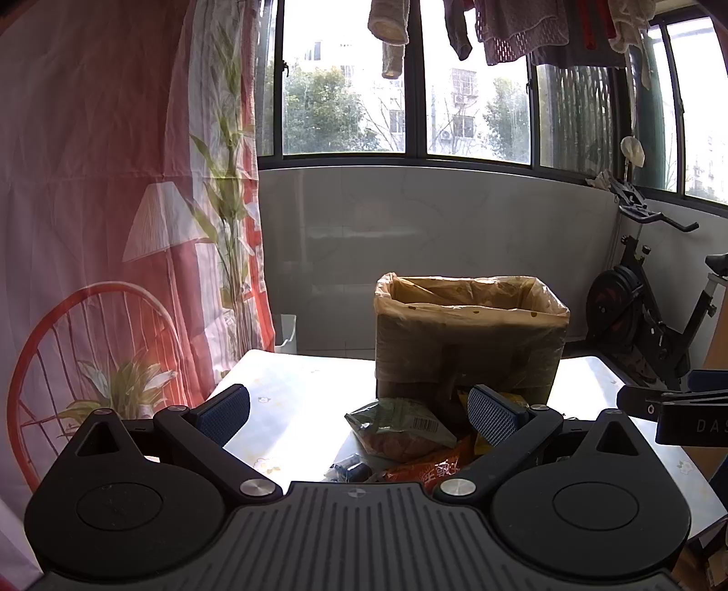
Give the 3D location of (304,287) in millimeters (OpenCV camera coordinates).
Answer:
(-282, -105, 1781)

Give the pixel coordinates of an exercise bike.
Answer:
(650, 318)

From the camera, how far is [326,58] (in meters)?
1.47

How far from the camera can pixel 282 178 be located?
5.196ft

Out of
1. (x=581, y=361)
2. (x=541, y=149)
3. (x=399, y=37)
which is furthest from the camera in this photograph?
(x=541, y=149)

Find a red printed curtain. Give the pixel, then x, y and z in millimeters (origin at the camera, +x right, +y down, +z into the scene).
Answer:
[113, 204], at (-355, -149, 384)

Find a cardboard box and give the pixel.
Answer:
[468, 346]

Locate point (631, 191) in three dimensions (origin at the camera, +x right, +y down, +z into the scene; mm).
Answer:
(1488, -631, 1323)

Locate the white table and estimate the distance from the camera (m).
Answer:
(282, 400), 0.643 m

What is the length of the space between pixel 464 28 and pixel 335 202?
3.421 ft

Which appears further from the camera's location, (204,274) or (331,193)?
(331,193)

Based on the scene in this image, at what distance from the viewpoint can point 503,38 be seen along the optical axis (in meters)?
1.07

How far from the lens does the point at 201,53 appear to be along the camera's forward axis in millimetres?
527

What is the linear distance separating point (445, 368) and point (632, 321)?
1.57 metres

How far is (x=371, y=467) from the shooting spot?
1.521ft

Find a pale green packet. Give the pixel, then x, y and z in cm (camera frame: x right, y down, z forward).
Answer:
(400, 424), at (5.7, 15.7, 43.2)

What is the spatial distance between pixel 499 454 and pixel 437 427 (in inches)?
15.26

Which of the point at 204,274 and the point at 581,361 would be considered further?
the point at 581,361

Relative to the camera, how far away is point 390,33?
849mm

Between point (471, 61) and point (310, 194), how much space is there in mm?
1240

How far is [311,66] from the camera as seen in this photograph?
1486 millimetres

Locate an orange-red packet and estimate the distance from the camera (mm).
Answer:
(432, 468), 371 mm

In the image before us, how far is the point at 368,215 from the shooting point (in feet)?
5.46
